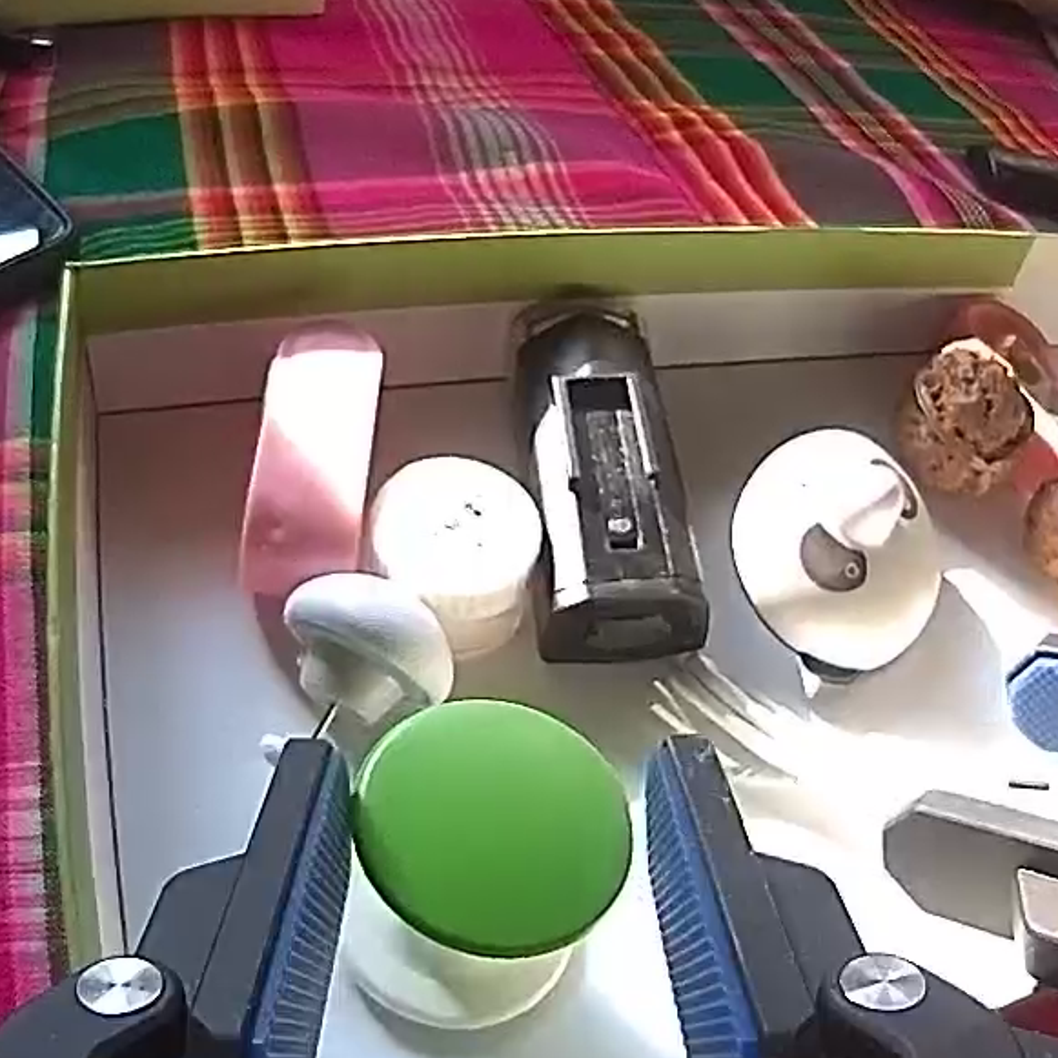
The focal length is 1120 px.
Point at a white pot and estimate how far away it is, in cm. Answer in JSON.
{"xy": [456, 532], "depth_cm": 16.9}
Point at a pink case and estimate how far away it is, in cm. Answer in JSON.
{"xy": [315, 450], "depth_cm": 17.1}
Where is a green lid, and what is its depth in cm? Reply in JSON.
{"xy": [492, 827], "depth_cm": 10.4}
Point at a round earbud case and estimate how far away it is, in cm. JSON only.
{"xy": [834, 541], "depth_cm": 17.7}
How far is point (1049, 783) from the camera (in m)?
0.172
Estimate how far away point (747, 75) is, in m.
0.347
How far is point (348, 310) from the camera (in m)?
0.198
